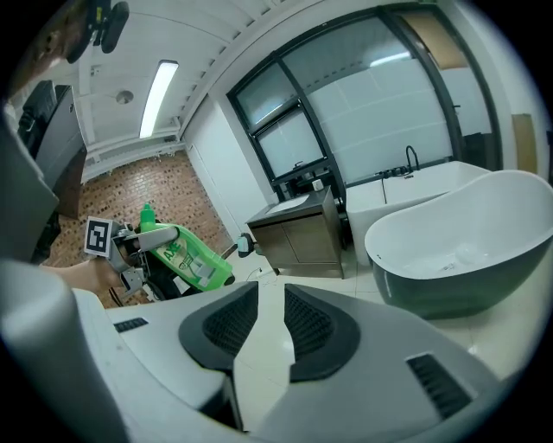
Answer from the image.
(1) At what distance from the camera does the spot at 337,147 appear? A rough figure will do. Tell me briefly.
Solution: The spot at 337,147 is at a depth of 4 feet.
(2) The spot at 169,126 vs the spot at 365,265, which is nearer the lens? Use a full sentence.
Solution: Between the spot at 169,126 and the spot at 365,265, the one that comes first in depth is the spot at 365,265.
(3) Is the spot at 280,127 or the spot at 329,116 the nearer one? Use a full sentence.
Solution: The nearer to the camera, of the spot at 280,127 and the spot at 329,116, is the spot at 329,116.
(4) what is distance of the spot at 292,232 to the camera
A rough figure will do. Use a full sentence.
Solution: The distance between the lens and the spot at 292,232 is 3 feet.
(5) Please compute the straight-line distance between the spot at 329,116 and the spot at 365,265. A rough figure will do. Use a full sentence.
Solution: The straight-line distance between the spot at 329,116 and the spot at 365,265 is 5 feet.
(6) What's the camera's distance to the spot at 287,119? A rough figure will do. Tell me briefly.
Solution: The spot at 287,119 sits 5 feet from the camera.
